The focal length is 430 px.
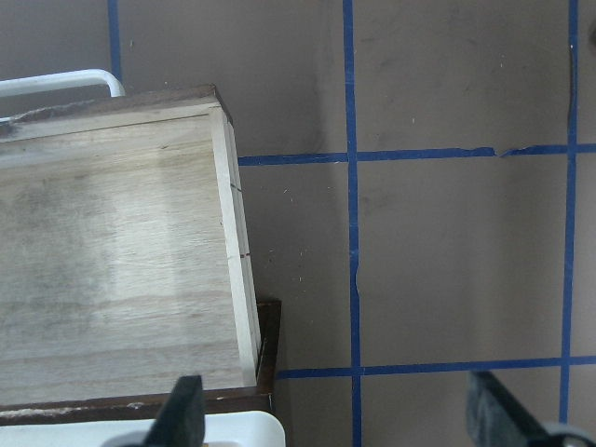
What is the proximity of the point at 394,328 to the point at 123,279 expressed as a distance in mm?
290

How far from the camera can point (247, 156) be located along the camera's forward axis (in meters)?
0.462

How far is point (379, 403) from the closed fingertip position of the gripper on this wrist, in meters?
0.370

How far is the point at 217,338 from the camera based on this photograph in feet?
1.146

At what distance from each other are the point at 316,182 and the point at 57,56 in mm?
300

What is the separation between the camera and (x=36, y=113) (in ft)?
0.943

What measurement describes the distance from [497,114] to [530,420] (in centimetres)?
41.6

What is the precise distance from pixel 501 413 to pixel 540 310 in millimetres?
424

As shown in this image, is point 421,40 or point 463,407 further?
point 463,407

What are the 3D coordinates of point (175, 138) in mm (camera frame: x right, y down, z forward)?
(-97, -68, 341)

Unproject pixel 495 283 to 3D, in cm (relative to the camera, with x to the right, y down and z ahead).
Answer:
(21.8, 6.5, 47.9)

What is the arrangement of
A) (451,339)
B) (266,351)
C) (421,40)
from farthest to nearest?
(451,339)
(421,40)
(266,351)

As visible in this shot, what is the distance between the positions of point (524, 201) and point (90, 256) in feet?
1.426

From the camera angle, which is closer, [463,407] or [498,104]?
[498,104]

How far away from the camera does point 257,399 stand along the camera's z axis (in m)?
0.276

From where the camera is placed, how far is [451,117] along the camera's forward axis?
46.0 centimetres

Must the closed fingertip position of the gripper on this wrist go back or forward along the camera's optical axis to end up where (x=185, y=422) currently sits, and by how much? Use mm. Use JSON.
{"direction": "back", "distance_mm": 38}

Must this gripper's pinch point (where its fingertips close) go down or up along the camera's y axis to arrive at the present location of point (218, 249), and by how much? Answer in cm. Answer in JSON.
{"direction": "up", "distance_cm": 3.8}

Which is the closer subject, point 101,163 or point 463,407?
point 101,163

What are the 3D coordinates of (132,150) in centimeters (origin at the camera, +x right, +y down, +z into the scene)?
(-13.6, -6.1, 35.4)

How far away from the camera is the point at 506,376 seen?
49.0 cm

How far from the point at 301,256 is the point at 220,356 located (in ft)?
0.516

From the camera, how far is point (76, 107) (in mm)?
290

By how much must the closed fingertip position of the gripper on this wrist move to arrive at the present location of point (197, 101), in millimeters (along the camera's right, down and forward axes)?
(-81, -142, 134)

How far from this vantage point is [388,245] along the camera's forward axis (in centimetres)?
47.3

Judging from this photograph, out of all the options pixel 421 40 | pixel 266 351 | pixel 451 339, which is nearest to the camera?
pixel 266 351

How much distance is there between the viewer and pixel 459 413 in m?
0.494
